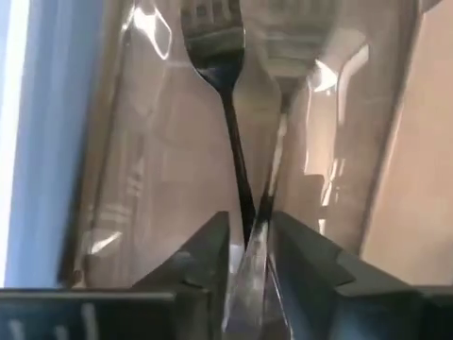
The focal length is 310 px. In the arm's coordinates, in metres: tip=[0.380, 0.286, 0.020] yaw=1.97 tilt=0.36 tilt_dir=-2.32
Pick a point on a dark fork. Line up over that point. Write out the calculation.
Dark fork: pixel (210, 17)
Spot straight below the gripper: (255, 218)
Offset right in the image ≈ -0.015 m
Offset up in the image ≈ 0.077 m
Image right, in the arm's axes = (cos(yaw), sin(yaw)) = (cos(1.97), sin(1.97)) = (-0.389, 0.921)
Image up, in the arm's axes = (-sin(yaw), cos(yaw)) = (-0.921, -0.389)
Move = offset right × image right + offset up × image up = -0.015 × (-0.389, 0.921) + 0.077 × (-0.921, -0.389) = (-0.065, -0.044) m
Target = tip + move = (0.380, 0.286) + (-0.065, -0.044) = (0.315, 0.242) m
Distance to move = √((-0.065)² + (-0.044)²) = 0.078 m
Already lined up (within 0.02 m)? 0.078 ≥ 0.02, so no
